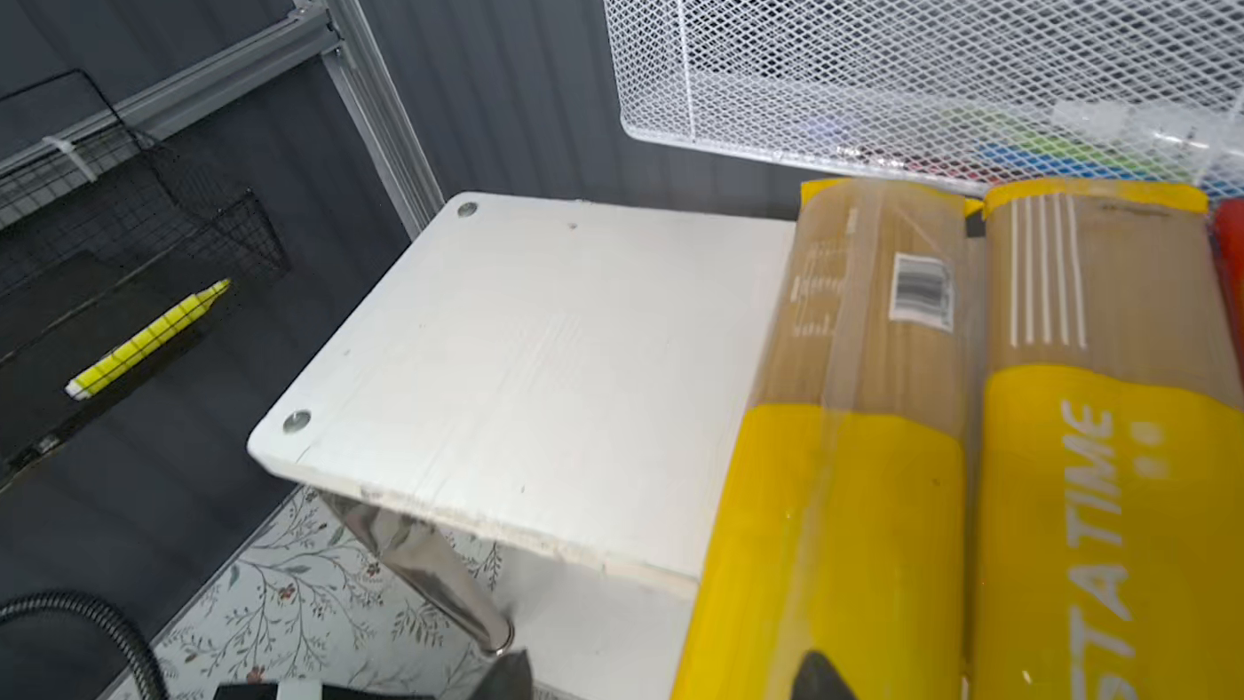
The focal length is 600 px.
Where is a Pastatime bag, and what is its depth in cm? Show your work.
Position in the image: (840, 472)
Opposite edges: (715, 523), (964, 592)
Apparent span = √((964 − 715)² + (592 − 523)²) = 258 px
Actual span ≈ 7.8 cm
Distance from the camera = focal length × actual span / apparent span = 600 × 7.8 / 258 = 18.1 cm
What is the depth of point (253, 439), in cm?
28.3
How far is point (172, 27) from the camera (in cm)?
54.1
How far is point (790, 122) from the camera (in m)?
0.356
